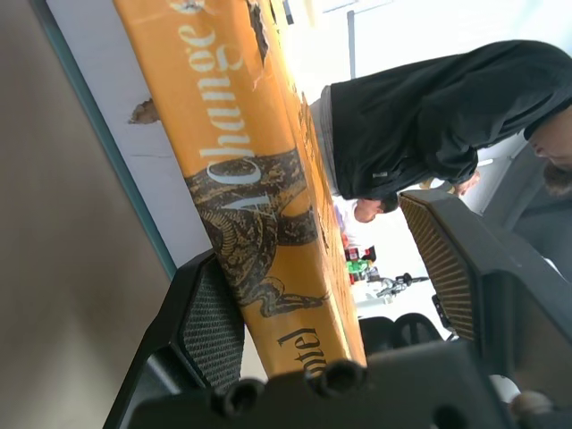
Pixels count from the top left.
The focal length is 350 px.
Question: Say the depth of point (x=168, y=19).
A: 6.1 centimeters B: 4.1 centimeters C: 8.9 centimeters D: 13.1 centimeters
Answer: A

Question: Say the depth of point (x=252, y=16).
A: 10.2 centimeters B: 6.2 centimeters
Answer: B

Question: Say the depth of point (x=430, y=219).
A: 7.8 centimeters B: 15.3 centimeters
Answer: A

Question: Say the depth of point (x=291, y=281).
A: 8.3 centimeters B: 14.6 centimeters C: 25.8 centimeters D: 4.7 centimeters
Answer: A

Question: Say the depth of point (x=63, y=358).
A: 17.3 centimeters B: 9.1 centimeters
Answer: B

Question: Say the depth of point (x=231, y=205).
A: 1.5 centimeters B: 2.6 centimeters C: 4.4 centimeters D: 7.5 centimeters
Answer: D

